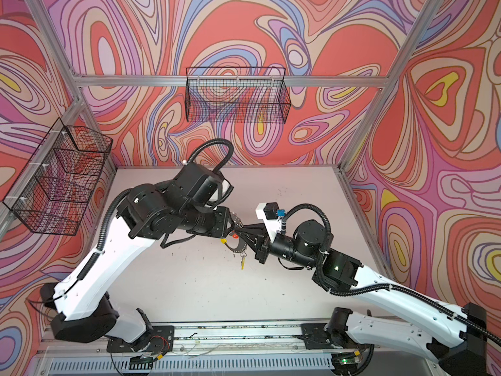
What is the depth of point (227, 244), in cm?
69.0
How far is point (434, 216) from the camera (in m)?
0.738
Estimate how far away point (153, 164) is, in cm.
127.4
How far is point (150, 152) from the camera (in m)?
1.211
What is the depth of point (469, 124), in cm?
63.9
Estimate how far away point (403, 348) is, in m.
0.525
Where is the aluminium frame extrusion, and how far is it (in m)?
(80, 76), 0.894 m
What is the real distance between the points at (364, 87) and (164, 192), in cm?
97.9
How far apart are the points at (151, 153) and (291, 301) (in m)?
0.909
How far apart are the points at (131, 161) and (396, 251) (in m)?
1.243
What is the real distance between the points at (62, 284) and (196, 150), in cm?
31.0
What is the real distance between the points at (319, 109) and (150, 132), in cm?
77.5
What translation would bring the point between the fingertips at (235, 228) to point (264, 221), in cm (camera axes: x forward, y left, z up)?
-8.6, -6.0, 3.1
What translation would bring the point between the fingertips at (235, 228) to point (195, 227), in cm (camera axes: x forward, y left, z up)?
-16.9, 9.2, 2.9
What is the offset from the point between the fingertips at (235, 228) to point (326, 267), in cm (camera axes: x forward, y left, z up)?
-11.1, -19.3, -6.8
